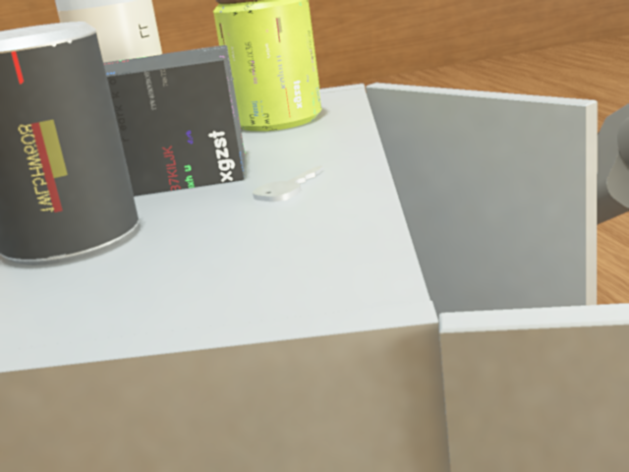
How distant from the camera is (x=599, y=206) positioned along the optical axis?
0.736 meters

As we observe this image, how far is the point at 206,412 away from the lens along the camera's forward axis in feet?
0.969

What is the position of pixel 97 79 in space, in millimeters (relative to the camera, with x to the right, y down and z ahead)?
(-106, -77, 380)

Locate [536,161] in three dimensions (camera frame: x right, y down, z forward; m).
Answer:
(0.170, -0.057, 0.596)

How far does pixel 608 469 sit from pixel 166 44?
2730 mm

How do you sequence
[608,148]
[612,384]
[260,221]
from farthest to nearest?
[608,148]
[260,221]
[612,384]

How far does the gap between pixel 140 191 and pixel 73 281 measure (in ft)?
0.411

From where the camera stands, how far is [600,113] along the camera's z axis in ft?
6.941

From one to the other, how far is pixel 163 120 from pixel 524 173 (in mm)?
294

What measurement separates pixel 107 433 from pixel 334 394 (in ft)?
0.293

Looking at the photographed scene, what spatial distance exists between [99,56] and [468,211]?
0.377 m

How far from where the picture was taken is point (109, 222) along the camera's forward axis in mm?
392

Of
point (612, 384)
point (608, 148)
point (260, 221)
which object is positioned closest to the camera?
point (612, 384)

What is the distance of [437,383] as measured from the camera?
29.0 centimetres

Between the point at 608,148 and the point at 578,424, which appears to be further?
the point at 608,148

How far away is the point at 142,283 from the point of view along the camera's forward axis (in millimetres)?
351

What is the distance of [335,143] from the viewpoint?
0.538 metres

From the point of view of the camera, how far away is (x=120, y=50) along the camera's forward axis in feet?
1.864

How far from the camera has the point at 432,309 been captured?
29.1 cm

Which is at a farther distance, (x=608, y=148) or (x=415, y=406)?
(x=608, y=148)

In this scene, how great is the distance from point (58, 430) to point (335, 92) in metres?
0.469

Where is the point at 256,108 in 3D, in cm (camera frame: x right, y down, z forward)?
(-4.4, -9.7, 58.7)
